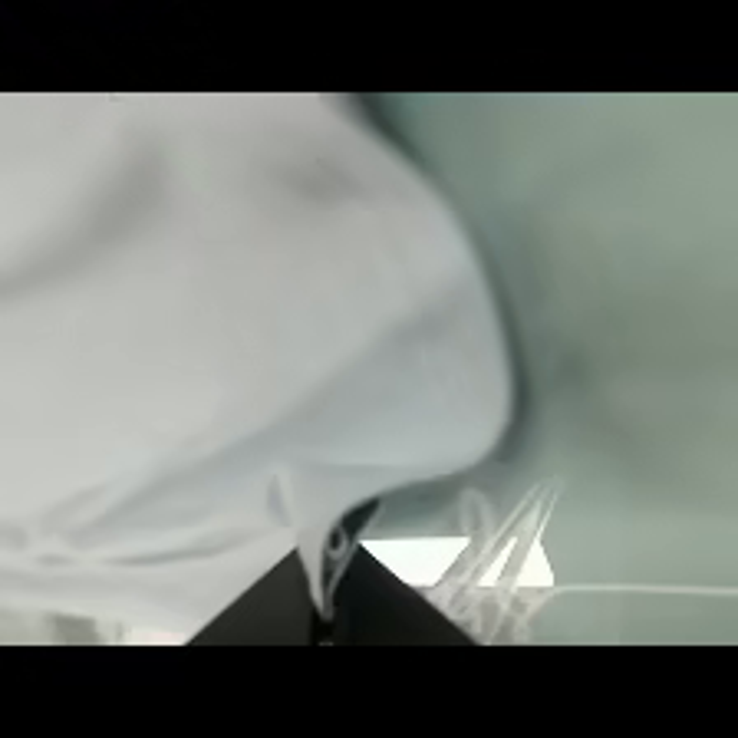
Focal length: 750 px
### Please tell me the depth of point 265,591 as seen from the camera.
I'd say 15.5 cm.

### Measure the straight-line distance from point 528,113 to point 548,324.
Just about 4.2 cm.

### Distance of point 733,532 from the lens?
The camera is 15.2 cm from point 733,532.

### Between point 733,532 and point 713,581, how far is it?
About 1.5 cm apart.

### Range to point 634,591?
Close to 17.3 cm.

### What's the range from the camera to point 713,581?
The depth is 16.1 cm.

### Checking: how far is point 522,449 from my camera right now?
Looks like 17.6 cm.

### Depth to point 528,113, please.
13.0 cm from the camera.

